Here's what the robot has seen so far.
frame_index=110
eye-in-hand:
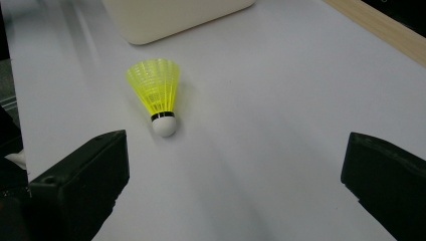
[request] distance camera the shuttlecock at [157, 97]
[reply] around 24.0 cm
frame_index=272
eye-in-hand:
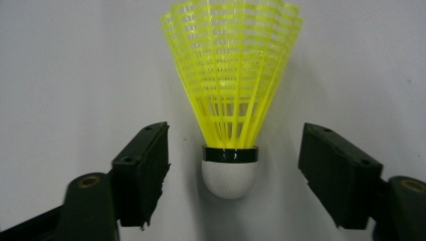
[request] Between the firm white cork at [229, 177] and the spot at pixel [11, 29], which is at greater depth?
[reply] the spot at pixel [11, 29]
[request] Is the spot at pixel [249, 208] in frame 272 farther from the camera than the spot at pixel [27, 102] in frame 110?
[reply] no
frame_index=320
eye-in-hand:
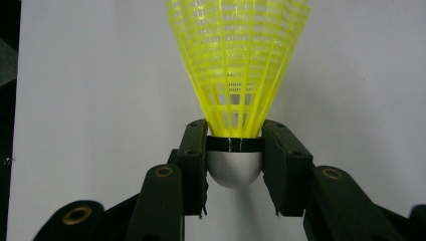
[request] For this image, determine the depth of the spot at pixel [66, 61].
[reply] around 18.0 cm
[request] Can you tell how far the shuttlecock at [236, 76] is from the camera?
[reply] around 7.1 cm
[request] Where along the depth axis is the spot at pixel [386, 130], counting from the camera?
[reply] around 13.6 cm
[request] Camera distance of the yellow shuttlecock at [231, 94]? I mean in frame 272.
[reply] around 8.7 cm
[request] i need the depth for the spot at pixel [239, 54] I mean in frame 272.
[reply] around 8.2 cm
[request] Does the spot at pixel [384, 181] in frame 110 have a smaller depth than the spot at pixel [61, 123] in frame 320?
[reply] yes
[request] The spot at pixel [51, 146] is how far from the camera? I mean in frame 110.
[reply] around 25.3 cm
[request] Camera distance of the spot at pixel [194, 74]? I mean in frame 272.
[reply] around 9.0 cm
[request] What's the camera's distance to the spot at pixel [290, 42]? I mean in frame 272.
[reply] around 9.1 cm
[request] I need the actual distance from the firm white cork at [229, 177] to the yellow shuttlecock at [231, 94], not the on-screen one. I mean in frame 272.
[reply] around 3.5 cm
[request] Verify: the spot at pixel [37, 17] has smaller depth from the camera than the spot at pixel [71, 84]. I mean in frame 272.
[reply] no
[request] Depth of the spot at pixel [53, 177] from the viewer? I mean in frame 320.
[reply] around 15.4 cm
